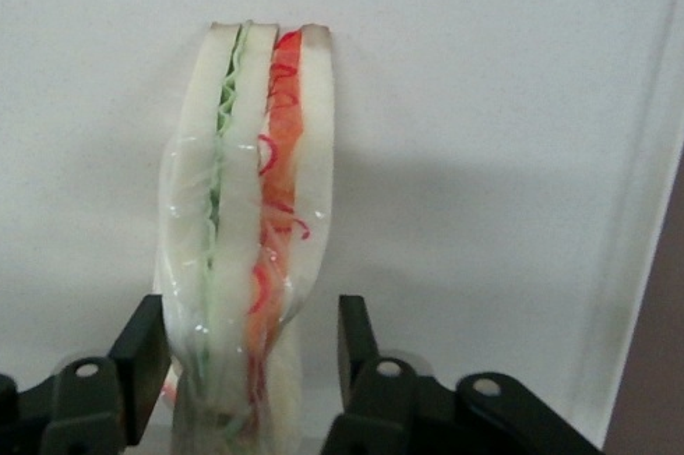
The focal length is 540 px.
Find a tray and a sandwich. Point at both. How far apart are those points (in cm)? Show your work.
Tray: pixel (16, 16), depth ≈ 20.3 cm
Sandwich: pixel (251, 225), depth ≈ 14.9 cm
Offset across the image ≈ 11.7 cm
Depth offset = 20.3 − 14.9 = 5.4 cm
Total distance = √(offset across the image² + depth offset²) = √(11.7² + 5.4²) = 12.9 cm
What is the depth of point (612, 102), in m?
0.219
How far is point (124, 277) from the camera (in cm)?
22.1
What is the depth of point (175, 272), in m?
0.143
